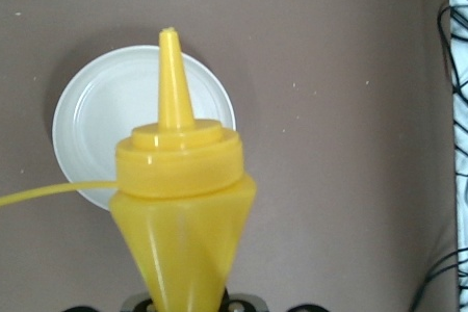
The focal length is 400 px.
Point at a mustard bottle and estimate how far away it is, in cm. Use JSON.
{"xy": [179, 206], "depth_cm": 10.6}
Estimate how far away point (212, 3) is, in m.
0.436
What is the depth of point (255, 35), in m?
0.459
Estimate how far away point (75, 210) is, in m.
0.477
